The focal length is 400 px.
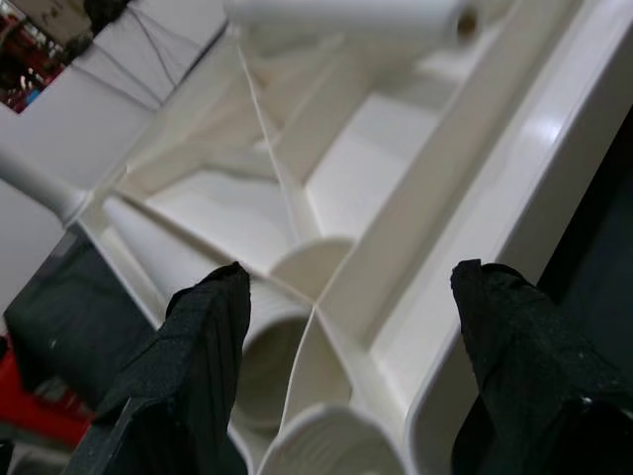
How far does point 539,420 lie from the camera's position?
2.58 inches

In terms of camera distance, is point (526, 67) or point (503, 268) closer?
point (503, 268)

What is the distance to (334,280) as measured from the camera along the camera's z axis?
0.533 ft

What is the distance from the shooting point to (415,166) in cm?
17.9

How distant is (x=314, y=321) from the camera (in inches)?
6.10

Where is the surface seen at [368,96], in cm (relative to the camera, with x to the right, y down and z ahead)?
(3.7, -9.5, 27.7)

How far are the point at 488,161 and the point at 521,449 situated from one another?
0.470 feet

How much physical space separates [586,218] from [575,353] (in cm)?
12.0

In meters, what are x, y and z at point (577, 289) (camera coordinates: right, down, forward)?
(0.098, 0.022, 0.147)

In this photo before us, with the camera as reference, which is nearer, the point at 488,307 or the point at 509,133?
the point at 488,307

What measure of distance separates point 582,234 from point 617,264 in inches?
0.74

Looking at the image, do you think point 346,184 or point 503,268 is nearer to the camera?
point 503,268

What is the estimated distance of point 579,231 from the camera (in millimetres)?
159

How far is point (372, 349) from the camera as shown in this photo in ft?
0.539

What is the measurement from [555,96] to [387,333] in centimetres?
13.6

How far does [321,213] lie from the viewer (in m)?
0.241

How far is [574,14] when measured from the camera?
0.202m

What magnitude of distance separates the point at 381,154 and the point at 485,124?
64 millimetres

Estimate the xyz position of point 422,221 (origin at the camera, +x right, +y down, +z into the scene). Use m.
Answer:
(0.048, -0.005, 0.179)

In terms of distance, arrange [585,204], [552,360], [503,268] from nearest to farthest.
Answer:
[552,360], [503,268], [585,204]

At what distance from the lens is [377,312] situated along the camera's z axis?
17.0 cm

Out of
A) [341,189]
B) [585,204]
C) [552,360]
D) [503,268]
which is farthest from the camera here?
[341,189]

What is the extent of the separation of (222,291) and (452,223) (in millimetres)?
124
